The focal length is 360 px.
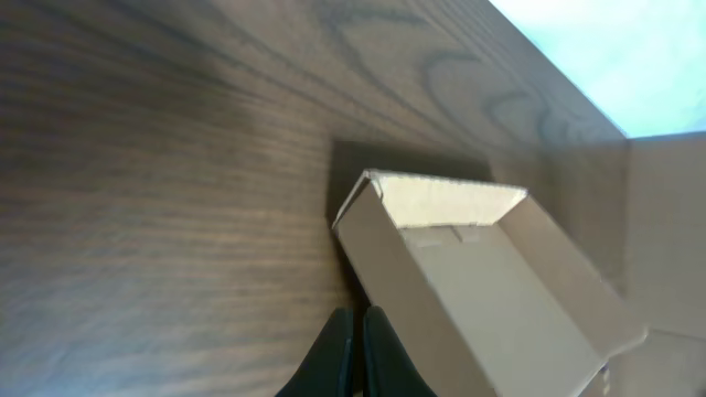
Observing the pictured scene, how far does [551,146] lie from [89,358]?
0.504m

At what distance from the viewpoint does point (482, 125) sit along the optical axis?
0.336m

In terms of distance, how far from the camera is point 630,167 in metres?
0.801

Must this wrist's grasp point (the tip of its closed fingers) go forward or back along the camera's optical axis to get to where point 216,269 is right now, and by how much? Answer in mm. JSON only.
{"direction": "forward", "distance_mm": 67}

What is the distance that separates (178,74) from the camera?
150mm

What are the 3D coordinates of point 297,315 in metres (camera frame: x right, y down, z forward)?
(-0.032, 0.063, 0.194)

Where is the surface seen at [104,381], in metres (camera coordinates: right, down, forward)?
(-0.095, 0.068, 0.133)

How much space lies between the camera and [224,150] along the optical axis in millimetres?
164

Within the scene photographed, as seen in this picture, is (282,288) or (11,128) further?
(282,288)

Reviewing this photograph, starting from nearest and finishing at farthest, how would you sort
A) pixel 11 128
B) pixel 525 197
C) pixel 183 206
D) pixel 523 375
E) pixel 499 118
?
pixel 11 128, pixel 183 206, pixel 523 375, pixel 525 197, pixel 499 118

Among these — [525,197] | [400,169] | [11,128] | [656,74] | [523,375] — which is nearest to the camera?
[11,128]

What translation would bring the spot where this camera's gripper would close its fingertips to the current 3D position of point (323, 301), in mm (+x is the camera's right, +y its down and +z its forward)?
(-18, 25, 111)

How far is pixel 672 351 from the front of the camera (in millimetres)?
699

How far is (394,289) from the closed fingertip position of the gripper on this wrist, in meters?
0.072

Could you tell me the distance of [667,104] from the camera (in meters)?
0.561

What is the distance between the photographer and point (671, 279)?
72.4cm

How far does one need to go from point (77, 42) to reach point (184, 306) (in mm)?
109

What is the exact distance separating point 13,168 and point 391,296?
14.8 cm

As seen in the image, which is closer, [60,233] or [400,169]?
[60,233]

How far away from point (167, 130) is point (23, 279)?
0.070 m

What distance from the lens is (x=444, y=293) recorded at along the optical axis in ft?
0.711

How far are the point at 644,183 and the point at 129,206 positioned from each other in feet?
3.175

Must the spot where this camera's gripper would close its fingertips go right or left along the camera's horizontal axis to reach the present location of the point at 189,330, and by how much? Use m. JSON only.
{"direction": "left", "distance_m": 0.071}

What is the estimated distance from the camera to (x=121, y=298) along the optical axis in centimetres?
13.7

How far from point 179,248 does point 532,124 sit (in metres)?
0.405

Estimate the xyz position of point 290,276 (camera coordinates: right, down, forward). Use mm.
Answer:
(-35, 41, 190)
